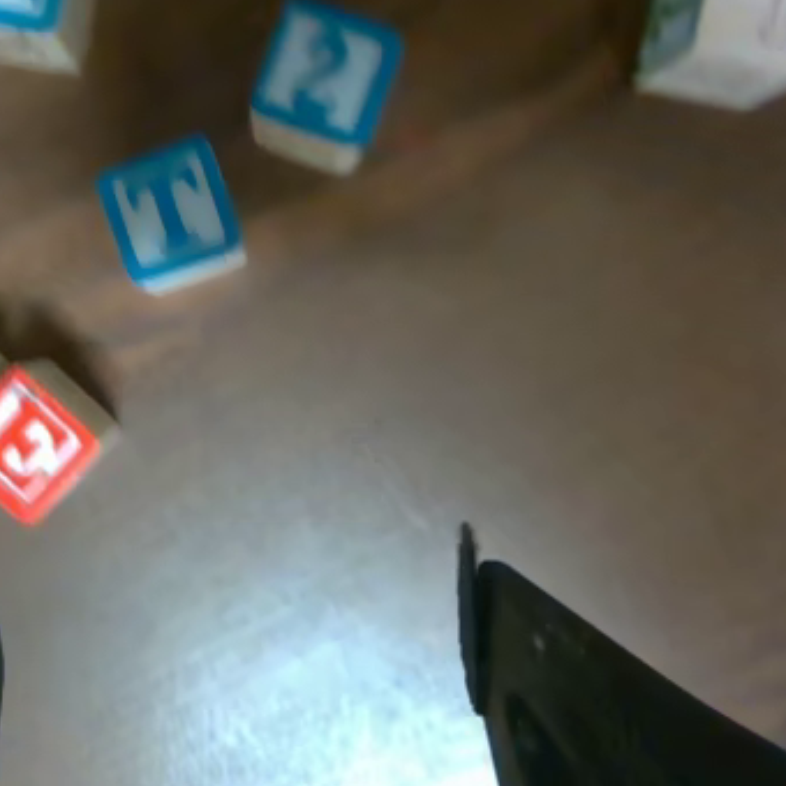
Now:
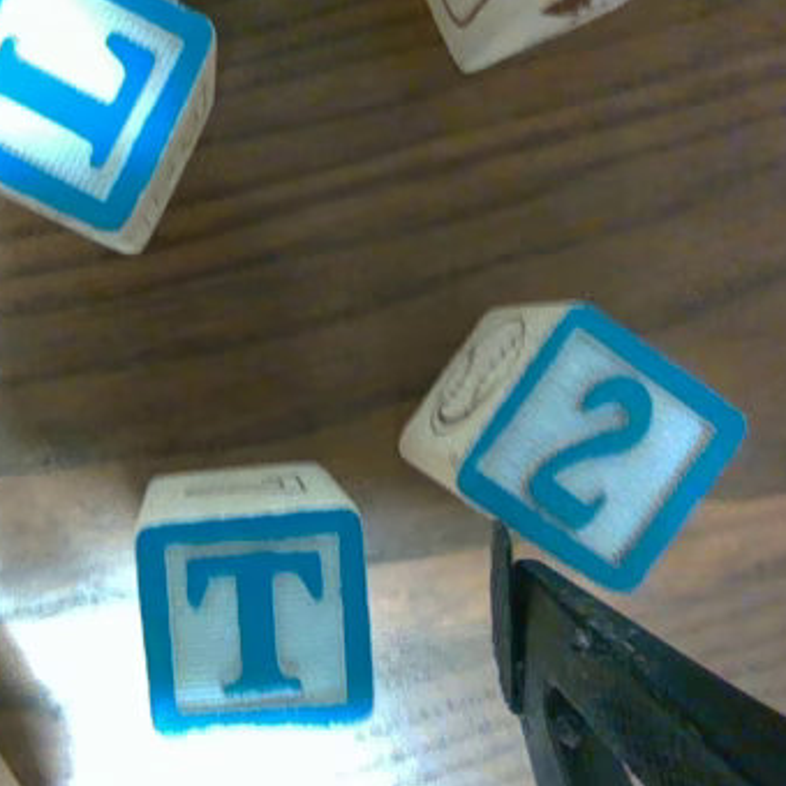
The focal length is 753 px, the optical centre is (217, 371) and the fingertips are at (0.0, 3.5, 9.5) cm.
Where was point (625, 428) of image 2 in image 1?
[336, 59]
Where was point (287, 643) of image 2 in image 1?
[187, 217]
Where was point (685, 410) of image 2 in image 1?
[365, 38]
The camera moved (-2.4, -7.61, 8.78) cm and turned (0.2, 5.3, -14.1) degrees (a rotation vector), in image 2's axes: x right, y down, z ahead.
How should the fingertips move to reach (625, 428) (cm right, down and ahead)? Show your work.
Match in image 1: (336, 59)
Lens distortion: small
Without the rotation = (336, 59) rotated by (-0.2, -5.3, 14.1) degrees = (337, 96)
Parallax in y = 96 - 428 = -332 px
Pixels from centre = 96 - 371 = -275 px
Depth = (focal length * move down - pixels from centre * move ahead) / parallax = (753 * (-7.61) - (-275) * 8.78) / (-332) = (-5730.33 - (-2414.5)) / (-332) = -3315.83 / (-332) = 10.0 cm
Right of the camera = (x - centre x) * depth / focal length = (625 - 217) * 10.0 / 753 = 5.4 cm
Down from the camera = (y - centre y) * depth / focal length = (428 - 371) * 10.0 / 753 = 0.8 cm
From the fingertips = (right, down, depth) - fingertips = (5.4, 0.8, 10.0) - (0.0, 3.5, 9.5) = (5.4, -2.7, 0.5) cm
Would the fingertips close on that exact spot? no
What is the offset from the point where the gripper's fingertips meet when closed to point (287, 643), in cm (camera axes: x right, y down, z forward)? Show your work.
Match in image 1: (187, 217)
Lens distortion: small
Without the rotation = (187, 217) rotated by (-0.2, -5.3, 14.1) degrees = (156, 208)
Parallax in y = 208 - 643 = -435 px
Pixels from centre = 208 - 371 = -163 px
Depth = (focal length * move down - pixels from centre * move ahead) / parallax = (753 * (-7.61) - (-163) * 8.78) / (-435) = (-5730.33 - (-1431.14)) / (-435) = -4299.19 / (-435) = 9.9 cm
Right of the camera = (x - centre x) * depth / focal length = (287 - 217) * 9.9 / 753 = 0.9 cm
Down from the camera = (y - centre y) * depth / focal length = (643 - 371) * 9.9 / 753 = 3.6 cm
From the fingertips = (right, down, depth) - fingertips = (0.9, 3.6, 9.9) - (0.0, 3.5, 9.5) = (0.9, 0.1, 0.4) cm
Would the fingertips close on that exact spot? yes
